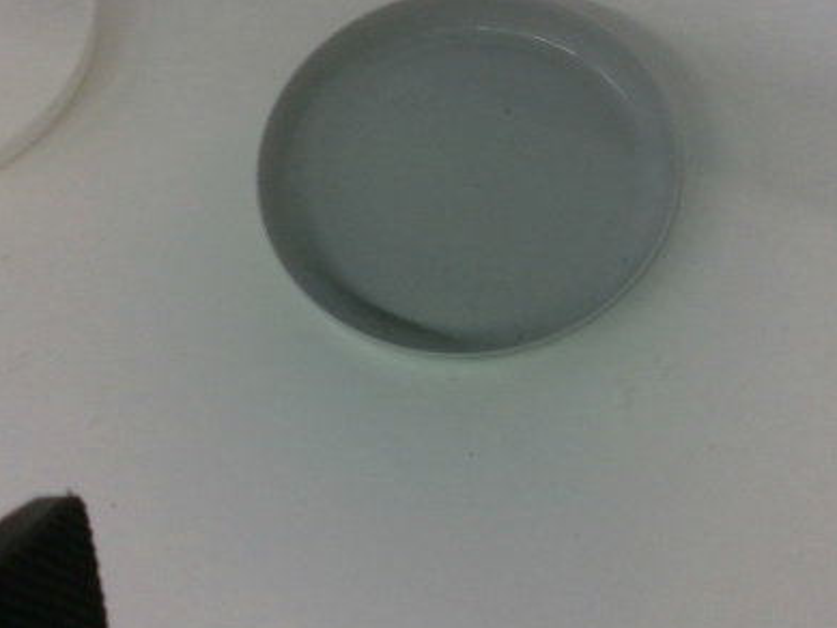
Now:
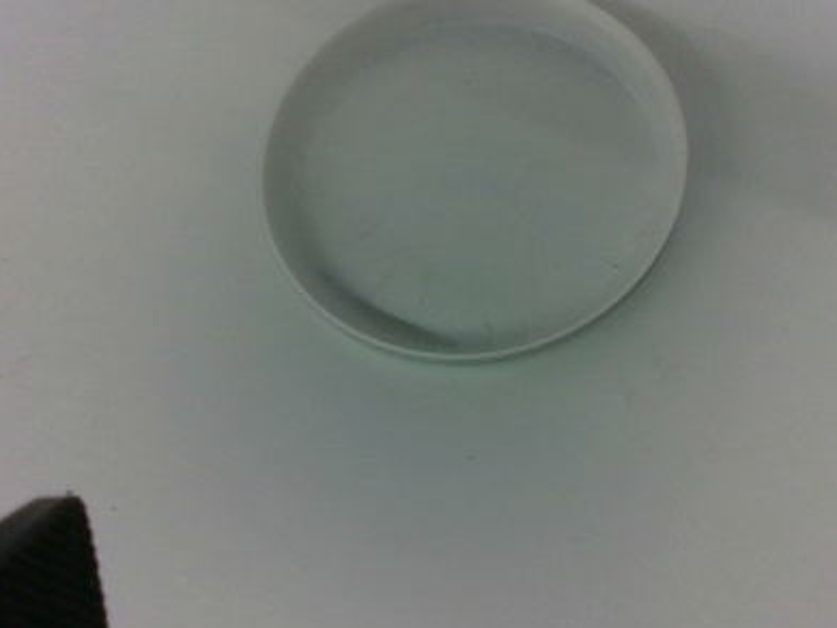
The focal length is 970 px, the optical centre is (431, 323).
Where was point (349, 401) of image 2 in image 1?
[347, 399]
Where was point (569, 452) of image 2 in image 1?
[567, 450]
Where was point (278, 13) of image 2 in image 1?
[277, 12]
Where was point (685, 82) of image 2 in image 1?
[684, 80]
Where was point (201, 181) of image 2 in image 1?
[200, 179]
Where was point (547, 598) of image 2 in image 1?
[545, 597]
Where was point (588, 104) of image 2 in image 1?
[587, 102]
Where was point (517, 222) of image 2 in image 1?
[516, 220]
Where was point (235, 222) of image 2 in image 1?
[234, 220]
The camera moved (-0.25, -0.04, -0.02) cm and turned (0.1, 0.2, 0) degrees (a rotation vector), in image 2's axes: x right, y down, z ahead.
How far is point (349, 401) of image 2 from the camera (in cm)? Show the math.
Same point in image 1: (347, 399)
Lens distortion: small
With the camera's turn undone = (347, 399) rotated by (-0.1, -0.2, 0) degrees = (344, 401)
Parallax in x = 344 - 349 = -5 px, too small to triangulate
Depth ~ 41.3 cm
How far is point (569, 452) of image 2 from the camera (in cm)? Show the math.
Same point in image 1: (567, 450)
Lens distortion: small
With the camera's turn undone = (567, 450) rotated by (-0.1, -0.2, 0) degrees = (564, 452)
Parallax in x = 564 - 569 = -5 px, too small to triangulate
Depth ~ 39.8 cm
